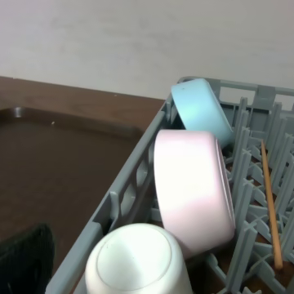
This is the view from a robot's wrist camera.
Q: You're looking through the wrist camera. How would you move to aim straight at the cup at pixel [137, 261]? (in centimetres) Count right and up as positive.
A: -2.4, -5.1
Q: How far away does the cup at pixel [137, 261] sit from the point where this was shot? (in centimetres)
A: 15.0
